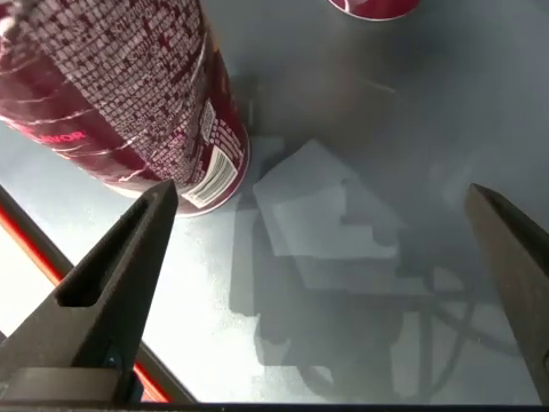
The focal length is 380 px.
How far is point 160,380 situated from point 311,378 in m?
0.08

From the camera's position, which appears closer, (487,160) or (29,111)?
(29,111)

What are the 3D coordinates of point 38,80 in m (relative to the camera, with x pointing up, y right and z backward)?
(0.025, -0.048, -0.078)

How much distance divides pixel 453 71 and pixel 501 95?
1.31 inches

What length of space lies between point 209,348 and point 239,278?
3.8cm

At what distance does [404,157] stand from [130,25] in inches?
6.87

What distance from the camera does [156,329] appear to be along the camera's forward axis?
0.20m

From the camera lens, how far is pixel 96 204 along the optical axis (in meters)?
0.21

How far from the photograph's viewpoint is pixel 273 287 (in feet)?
0.66

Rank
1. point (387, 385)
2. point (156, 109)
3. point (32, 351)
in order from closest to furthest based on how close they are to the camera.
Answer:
point (32, 351)
point (156, 109)
point (387, 385)

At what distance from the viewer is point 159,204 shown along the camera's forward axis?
0.11m

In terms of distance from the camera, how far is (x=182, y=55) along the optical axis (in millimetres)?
96

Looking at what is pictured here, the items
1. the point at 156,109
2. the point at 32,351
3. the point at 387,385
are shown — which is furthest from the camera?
the point at 387,385

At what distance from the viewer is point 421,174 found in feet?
0.70

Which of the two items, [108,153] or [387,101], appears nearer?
[108,153]

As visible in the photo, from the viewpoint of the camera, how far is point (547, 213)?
0.682 ft

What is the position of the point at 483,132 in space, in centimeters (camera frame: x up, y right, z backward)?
(4.5, 12.7, -21.9)

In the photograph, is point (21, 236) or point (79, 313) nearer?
point (79, 313)

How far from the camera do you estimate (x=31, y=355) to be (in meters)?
0.07

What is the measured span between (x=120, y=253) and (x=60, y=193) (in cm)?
14.7

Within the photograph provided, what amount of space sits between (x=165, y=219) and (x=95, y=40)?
0.05m

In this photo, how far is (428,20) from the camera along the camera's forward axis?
9.27 inches

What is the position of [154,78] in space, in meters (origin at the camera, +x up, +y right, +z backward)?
(0.031, -0.029, -0.093)
